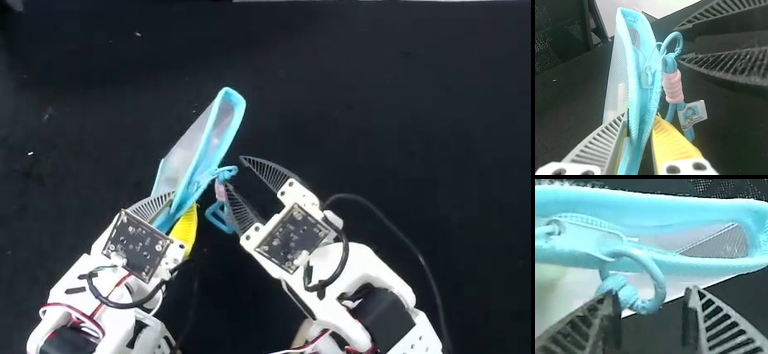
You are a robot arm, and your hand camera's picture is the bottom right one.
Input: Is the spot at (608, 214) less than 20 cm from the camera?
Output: Yes.
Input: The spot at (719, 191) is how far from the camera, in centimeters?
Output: 55.8 cm.
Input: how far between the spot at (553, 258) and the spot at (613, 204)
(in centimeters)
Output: 2.8 cm.
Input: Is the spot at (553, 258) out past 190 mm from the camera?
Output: No.
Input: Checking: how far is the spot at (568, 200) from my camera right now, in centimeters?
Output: 13.8 cm.
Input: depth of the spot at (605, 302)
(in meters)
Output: 0.120 m.
